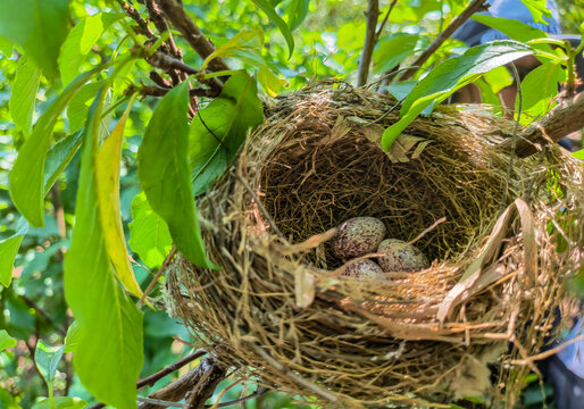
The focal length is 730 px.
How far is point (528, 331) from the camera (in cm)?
32.0
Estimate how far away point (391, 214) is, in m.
0.497
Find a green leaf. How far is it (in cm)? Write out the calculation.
Pixel: (111, 203)
Edges: (127, 290), (130, 101)
Size in the image = √((130 - 127)² + (290 - 101)²) = 189 px
Actual size ≈ 8.0 cm
Distance from the camera = focal length · actual size / size in the image = 730 · 8.0 / 189 = 30.9 cm
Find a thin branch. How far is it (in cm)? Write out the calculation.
Pixel: (165, 91)
Edges: (140, 90), (218, 93)
Size in the image = √((218 - 140)² + (93 - 90)²) = 78 px
Actual size ≈ 3.6 cm
Distance from the camera = focal length · actual size / size in the image = 730 · 3.6 / 78 = 33.7 cm
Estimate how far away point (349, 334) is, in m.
0.319
